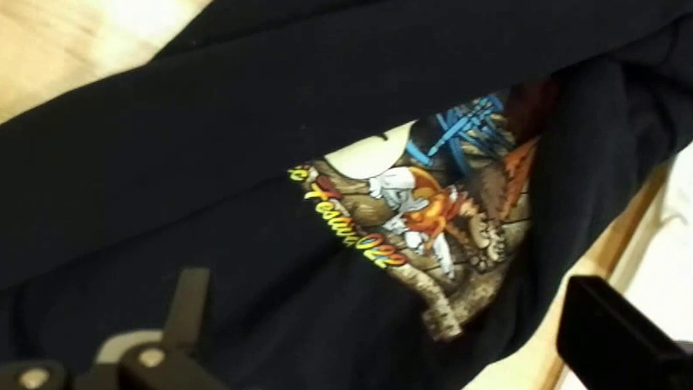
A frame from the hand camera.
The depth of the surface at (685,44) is 0.308 m.
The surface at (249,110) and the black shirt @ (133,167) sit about 0.063 m from each other.
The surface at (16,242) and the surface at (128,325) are 0.080 m apart.
